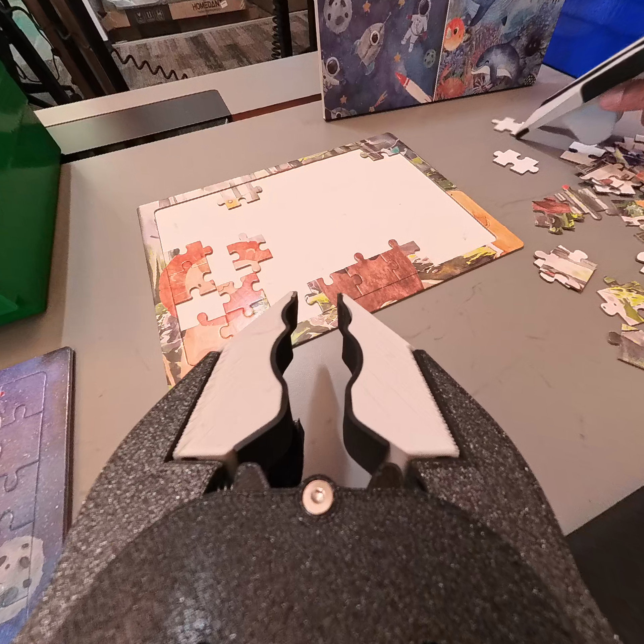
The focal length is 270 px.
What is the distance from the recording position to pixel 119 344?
0.200m

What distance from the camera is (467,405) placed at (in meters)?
0.075

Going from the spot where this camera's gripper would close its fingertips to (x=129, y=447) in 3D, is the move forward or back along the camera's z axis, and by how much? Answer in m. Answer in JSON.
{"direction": "back", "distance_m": 0.089}

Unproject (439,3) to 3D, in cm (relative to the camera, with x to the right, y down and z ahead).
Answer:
(13.0, -35.1, 29.7)

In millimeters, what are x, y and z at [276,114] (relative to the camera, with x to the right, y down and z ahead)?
(-62, -282, 367)

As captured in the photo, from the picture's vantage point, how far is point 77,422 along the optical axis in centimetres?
17.4

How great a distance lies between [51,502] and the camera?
0.148 metres

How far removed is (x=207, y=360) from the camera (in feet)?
0.292

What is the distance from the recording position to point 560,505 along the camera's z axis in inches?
5.56

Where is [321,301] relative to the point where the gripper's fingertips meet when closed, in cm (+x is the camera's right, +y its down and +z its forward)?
(0.0, -0.2, 5.8)

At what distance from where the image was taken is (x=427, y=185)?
0.277 meters

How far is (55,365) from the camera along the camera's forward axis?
0.619 feet

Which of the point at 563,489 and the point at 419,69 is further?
the point at 419,69

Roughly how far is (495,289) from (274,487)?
20.9 cm

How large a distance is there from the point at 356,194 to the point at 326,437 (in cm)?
23.0

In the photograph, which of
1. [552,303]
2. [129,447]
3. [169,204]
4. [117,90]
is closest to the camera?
[129,447]

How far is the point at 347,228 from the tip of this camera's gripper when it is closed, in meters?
0.124

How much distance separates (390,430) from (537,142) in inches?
15.91

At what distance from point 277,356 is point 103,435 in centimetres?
15.4

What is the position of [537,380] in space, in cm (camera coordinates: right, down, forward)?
(13.9, 3.8, 17.4)

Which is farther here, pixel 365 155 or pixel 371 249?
pixel 365 155

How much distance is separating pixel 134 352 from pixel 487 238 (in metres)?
0.300

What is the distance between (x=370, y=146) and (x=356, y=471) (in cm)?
33.6

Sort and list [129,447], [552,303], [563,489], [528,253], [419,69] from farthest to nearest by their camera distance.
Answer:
[419,69], [528,253], [552,303], [563,489], [129,447]

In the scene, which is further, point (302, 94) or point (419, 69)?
point (302, 94)

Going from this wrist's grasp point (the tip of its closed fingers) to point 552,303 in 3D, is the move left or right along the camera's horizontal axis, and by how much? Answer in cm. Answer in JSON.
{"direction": "right", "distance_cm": 17.2}

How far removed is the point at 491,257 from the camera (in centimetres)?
22.5
